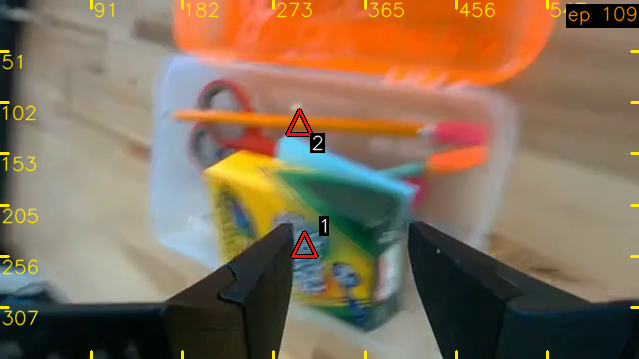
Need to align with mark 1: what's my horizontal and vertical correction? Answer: 0.8 in to the left, 1.1 in down.
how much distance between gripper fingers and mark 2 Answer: 4.4 in.
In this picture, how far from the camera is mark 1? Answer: 6.0 in.
